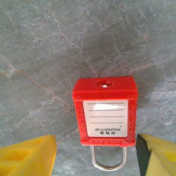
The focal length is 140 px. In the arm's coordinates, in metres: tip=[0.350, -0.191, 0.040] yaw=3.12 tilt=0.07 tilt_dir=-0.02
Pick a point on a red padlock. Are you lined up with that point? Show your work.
Red padlock: pixel (105, 112)
Spot straight below the gripper: (94, 135)
Offset right in the image ≈ 0.007 m
Offset up in the image ≈ 0.020 m
Image right, in the arm's axes = (cos(yaw), sin(yaw)) = (cos(3.12), sin(3.12)) = (-1.000, 0.022)
Image up, in the arm's axes = (-sin(yaw), cos(yaw)) = (-0.022, -1.000)
Move = offset right * image right + offset up * image up = 0.007 * (-1.000, 0.022) + 0.020 * (-0.022, -1.000) = (-0.007, -0.020) m
Goal = tip + move = (0.350, -0.191) + (-0.007, -0.020) = (0.343, -0.211) m
Length of the move = sqrt((-0.007)^2 + (-0.020)^2) = 0.021 m
Lined up (within 0.02 m)? 0.021 >= 0.02, so no
